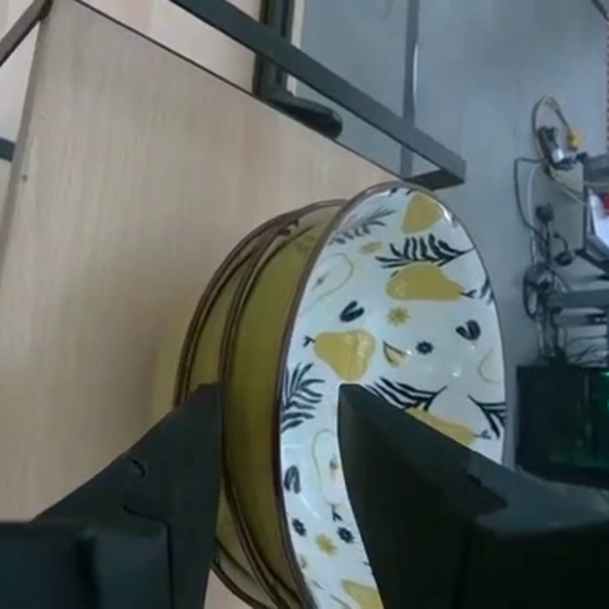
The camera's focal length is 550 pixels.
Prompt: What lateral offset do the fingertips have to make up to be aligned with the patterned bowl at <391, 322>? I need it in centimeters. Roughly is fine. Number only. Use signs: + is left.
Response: -4

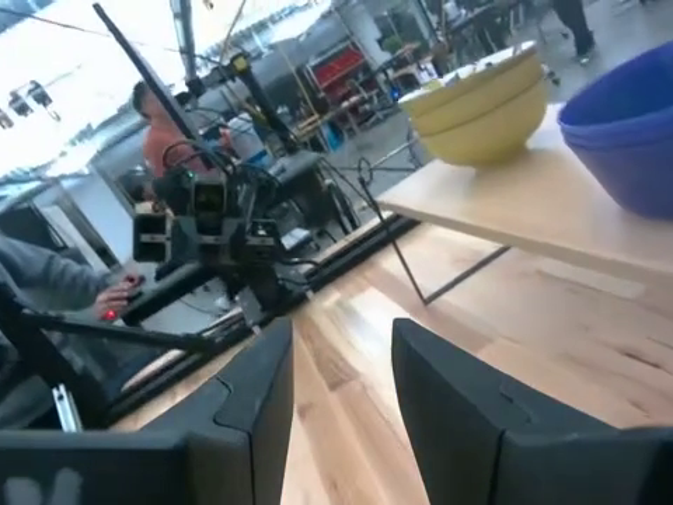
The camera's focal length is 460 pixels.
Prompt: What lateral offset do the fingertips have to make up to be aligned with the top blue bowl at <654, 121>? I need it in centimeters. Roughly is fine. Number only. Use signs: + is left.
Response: -13

